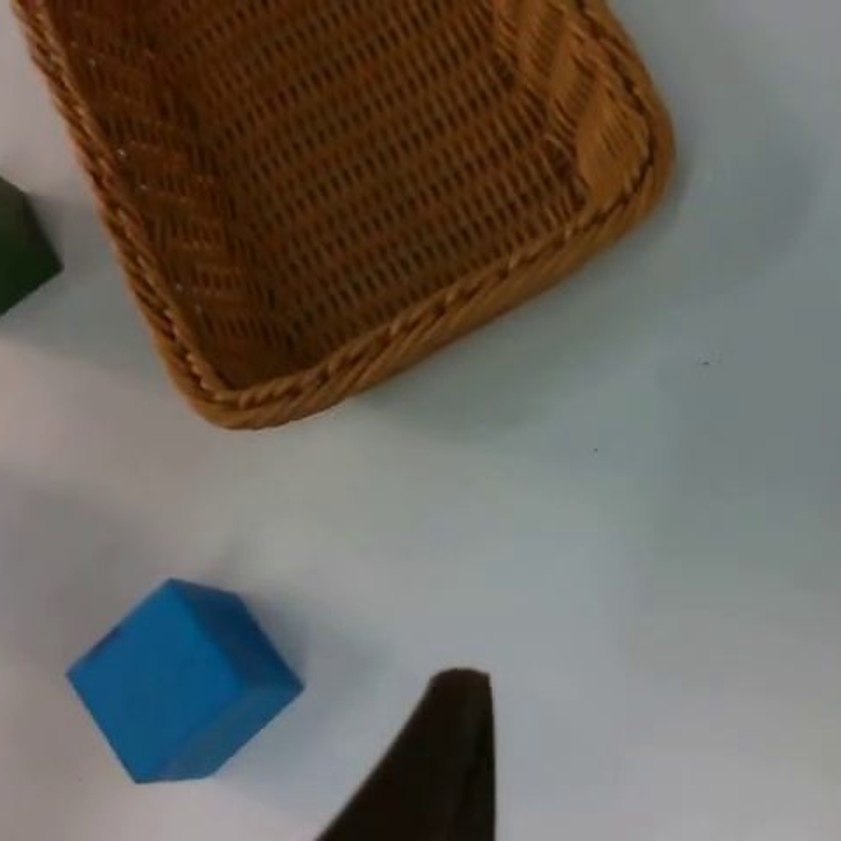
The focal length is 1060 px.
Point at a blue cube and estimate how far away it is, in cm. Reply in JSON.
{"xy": [181, 684], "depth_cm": 36.2}
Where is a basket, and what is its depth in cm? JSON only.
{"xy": [337, 183], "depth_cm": 44.4}
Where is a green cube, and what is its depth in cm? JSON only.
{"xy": [18, 254], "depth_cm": 45.3}
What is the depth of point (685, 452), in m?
0.40
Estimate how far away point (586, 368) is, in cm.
41.1
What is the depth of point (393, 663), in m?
0.40
